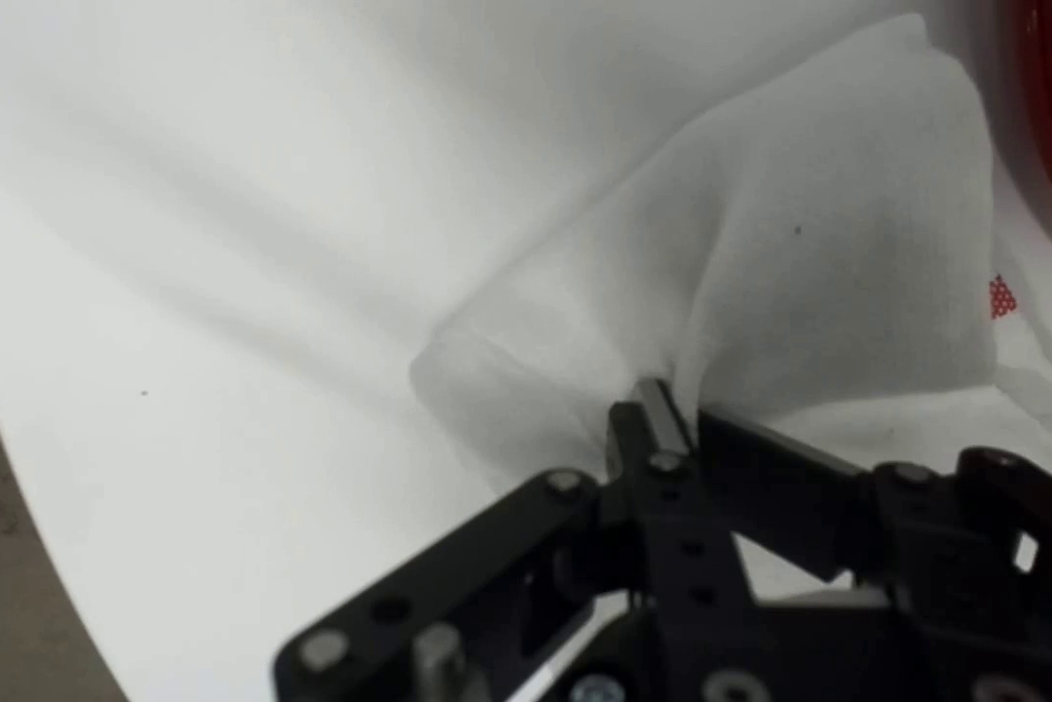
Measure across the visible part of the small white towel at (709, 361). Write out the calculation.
Real span: about 13.0 cm
Edge pixels: (476, 450), (993, 254)
Apparent span = sqrt((993 - 476)^2 + (450 - 254)^2) = 553 px
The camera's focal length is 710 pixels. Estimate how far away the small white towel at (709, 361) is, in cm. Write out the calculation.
Depth = focal length * real span / apparent span = 710 * 13.0 / 553 = 16.7 cm
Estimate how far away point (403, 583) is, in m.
0.097
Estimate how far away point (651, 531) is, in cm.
10.0
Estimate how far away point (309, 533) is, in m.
0.218
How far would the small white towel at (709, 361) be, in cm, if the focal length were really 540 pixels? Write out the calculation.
Depth = focal length * real span / apparent span = 540 * 13.0 / 553 = 12.7 cm
